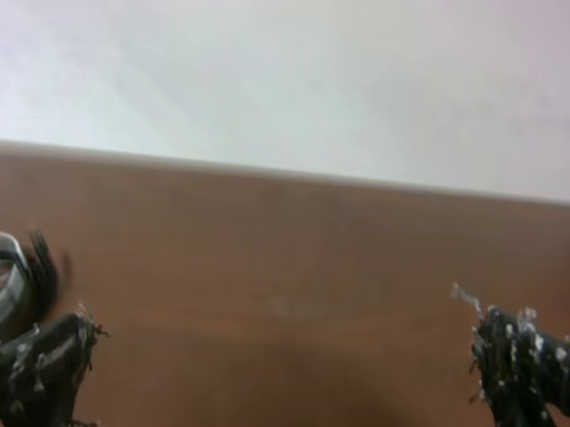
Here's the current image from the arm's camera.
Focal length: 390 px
(1) Which of point (366,107) and point (315,381) is at the front, depth-wise?
Solution: point (315,381)
(2) Could you tell me how far apart point (227,120) and point (366,107) really are (centimetres)?
Solution: 20.9
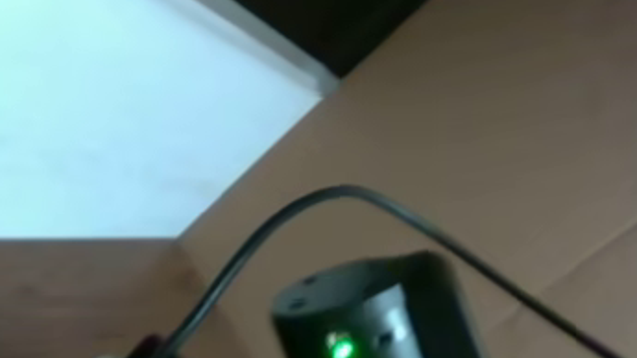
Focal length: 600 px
(3) Which of point (202,80) and point (591,194) is at the front, depth-wise?
Solution: point (202,80)
(4) Could you tell me how far apart point (353,248) and point (510,165) really are (centimetres)?
Solution: 24.8
